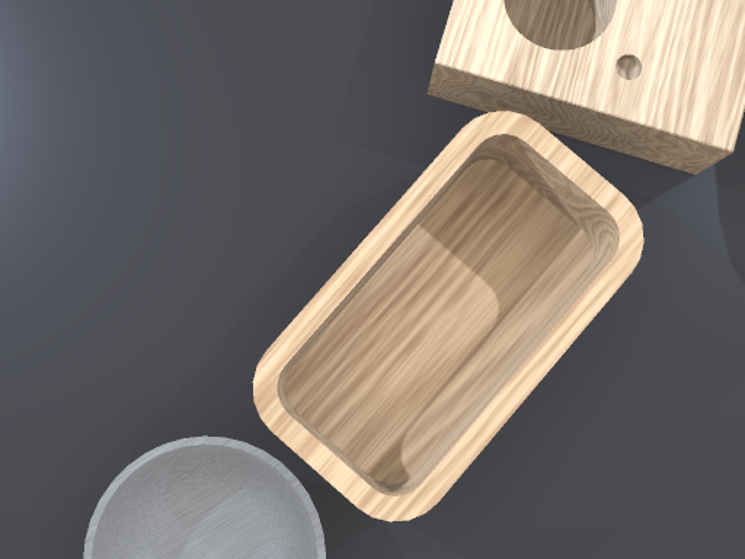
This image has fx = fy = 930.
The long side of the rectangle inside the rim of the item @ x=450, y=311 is 131 mm.
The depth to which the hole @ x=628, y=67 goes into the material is 5 mm.
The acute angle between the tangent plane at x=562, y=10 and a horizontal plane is 0 deg.
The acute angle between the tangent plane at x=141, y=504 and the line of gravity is 40 deg.
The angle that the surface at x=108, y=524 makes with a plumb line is 23 deg.
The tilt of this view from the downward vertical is 6 deg.
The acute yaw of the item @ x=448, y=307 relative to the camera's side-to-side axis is 49 deg.
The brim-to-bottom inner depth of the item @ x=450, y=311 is 40 mm.
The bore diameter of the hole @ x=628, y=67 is 10 mm.
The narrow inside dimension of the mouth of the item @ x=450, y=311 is 64 mm.
